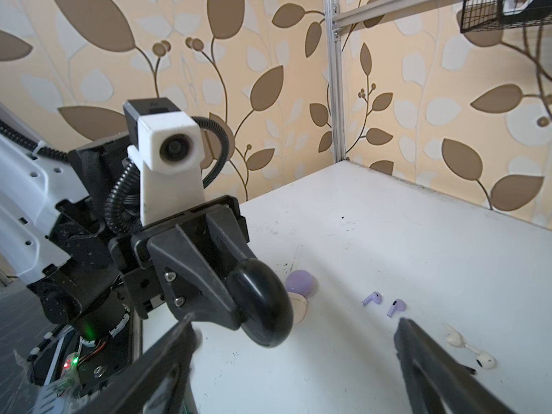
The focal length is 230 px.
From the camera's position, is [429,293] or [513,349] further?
[429,293]

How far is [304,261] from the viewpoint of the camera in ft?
1.554

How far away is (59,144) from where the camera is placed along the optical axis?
1.833ft

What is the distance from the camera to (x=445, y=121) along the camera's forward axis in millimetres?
530

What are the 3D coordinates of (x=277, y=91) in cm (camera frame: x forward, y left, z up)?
(73.2, -0.9, 34.5)

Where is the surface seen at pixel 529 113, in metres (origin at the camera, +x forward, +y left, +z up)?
(0.394, -0.477, 0.166)

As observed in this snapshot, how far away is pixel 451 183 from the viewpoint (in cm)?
56.8

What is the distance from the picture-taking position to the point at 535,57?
362 millimetres

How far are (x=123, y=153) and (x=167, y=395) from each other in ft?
0.647

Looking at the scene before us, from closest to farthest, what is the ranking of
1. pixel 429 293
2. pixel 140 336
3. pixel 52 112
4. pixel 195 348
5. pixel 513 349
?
pixel 513 349, pixel 429 293, pixel 195 348, pixel 140 336, pixel 52 112

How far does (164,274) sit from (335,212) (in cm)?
48.8

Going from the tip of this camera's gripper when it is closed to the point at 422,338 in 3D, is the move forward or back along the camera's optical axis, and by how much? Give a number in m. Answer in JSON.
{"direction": "back", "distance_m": 0.019}

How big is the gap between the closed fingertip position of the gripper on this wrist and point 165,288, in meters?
0.121

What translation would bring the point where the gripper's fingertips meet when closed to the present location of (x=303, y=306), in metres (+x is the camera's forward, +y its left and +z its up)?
(0.276, -0.039, -0.100)

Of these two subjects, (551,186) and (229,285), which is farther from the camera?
(551,186)

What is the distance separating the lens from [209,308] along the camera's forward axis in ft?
0.533

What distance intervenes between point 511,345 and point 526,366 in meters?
0.024

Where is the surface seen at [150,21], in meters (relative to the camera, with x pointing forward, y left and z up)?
(0.545, 0.284, 0.397)

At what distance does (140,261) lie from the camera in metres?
0.171

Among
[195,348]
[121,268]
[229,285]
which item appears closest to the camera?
[229,285]

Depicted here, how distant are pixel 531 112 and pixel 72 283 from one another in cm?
79.3

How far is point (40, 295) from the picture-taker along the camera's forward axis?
0.336m

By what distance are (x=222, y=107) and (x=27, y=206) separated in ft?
1.640

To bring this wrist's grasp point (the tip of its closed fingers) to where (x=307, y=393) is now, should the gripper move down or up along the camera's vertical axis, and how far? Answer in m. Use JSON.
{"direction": "down", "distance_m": 0.167}

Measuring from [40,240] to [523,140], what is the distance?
0.797 metres

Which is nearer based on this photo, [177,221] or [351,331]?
[177,221]

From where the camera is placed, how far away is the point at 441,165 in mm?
575
